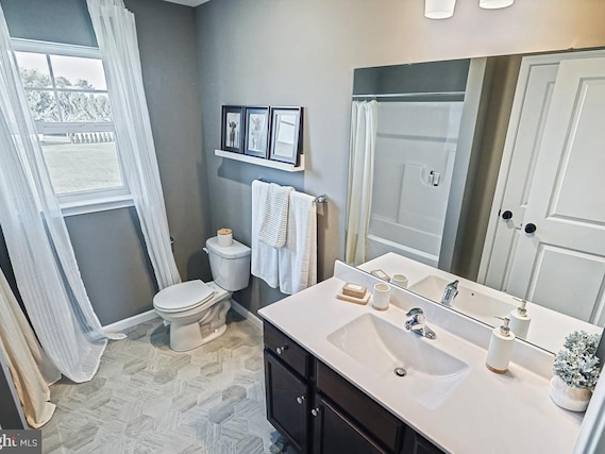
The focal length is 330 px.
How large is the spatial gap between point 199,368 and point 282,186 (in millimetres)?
1384

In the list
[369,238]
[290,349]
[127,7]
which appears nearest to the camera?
[290,349]

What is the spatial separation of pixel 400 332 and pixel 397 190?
0.63 meters

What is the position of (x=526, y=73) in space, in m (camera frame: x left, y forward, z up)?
(-0.73, 1.07, 0.50)

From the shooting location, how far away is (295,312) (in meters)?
1.51

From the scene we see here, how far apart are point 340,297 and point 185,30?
224 centimetres

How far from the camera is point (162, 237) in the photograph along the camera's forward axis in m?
2.60

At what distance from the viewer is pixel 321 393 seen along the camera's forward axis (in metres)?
1.33

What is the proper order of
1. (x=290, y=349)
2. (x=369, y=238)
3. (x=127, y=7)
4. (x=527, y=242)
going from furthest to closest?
1. (x=127, y=7)
2. (x=369, y=238)
3. (x=290, y=349)
4. (x=527, y=242)

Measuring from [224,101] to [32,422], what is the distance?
2281 mm

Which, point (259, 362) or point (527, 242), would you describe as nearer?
point (527, 242)

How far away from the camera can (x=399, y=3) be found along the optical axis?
1331 mm

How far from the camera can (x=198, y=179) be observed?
2835 millimetres

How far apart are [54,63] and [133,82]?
45 centimetres

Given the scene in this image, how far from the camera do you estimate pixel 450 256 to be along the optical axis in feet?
4.61

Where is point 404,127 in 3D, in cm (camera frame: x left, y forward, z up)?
(-45, 147, 44)

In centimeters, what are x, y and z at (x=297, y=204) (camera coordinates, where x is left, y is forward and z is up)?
(3, 196, 13)

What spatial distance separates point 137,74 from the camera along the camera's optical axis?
88.8 inches

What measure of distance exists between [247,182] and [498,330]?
184cm

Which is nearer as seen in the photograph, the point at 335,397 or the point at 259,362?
the point at 335,397

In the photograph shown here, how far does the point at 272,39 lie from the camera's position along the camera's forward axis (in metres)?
1.93

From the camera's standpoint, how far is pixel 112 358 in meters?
2.41

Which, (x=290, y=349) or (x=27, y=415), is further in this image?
(x=27, y=415)
